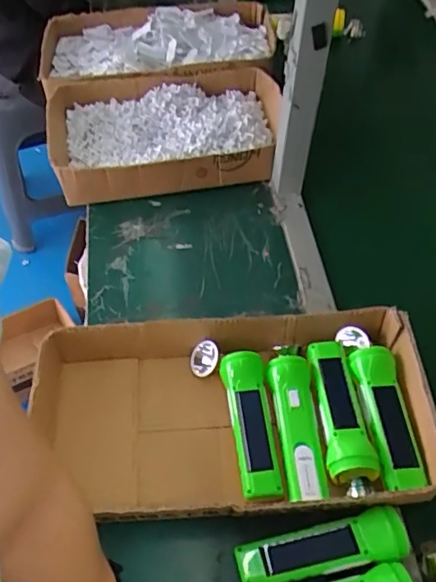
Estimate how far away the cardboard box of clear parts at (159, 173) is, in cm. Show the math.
Edges: (47, 146), (277, 124)
Actual size ≈ 39.2 cm
Size in pixels = √((277 − 47)² + (146 − 124)²) = 231 px
Focal length ≈ 540 px
Distance from the camera = focal length × actual size / size in pixels = 540 × 39.2 / 231 = 91.6 cm
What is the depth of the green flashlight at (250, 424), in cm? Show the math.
Edges: (238, 351), (262, 500)
Actual size ≈ 17.1 cm
Size in pixels = √((262 − 238)² + (500 − 351)²) = 151 px
Distance from the camera = focal length × actual size / size in pixels = 540 × 17.1 / 151 = 61.2 cm
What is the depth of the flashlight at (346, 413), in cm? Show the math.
Edges: (331, 341), (355, 479)
Actual size ≈ 15.5 cm
Size in pixels = √((355 − 331)² + (479 − 341)²) = 140 px
Distance from the camera = focal length × actual size / size in pixels = 540 × 15.5 / 140 = 59.8 cm
